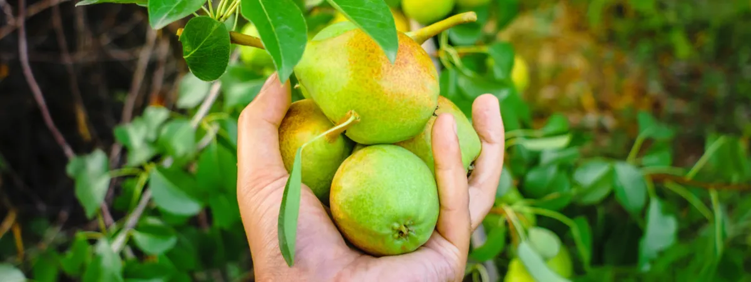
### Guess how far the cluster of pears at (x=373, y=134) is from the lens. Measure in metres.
0.327 m.

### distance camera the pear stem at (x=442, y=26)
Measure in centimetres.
34.5 cm.

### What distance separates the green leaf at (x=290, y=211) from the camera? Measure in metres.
0.269 m.

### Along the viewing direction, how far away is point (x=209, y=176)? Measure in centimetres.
44.7 cm.

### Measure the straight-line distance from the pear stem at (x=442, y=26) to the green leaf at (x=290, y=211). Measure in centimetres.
13.3 cm.

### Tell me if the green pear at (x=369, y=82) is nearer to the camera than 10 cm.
No.

